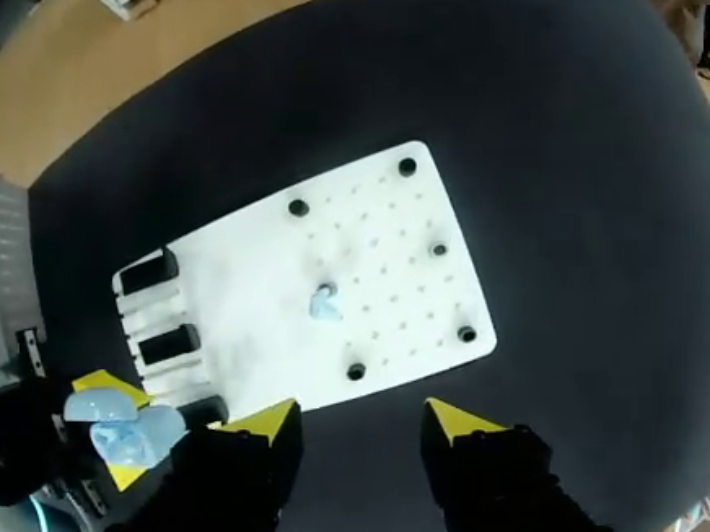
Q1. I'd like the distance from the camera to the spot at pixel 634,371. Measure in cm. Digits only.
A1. 21.0

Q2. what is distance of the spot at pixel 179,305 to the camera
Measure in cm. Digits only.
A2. 25.6

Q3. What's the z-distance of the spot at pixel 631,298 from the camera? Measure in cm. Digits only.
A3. 21.3

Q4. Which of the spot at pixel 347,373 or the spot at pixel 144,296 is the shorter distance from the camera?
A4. spot at pixel 347,373

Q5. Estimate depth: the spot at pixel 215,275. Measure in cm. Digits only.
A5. 25.2

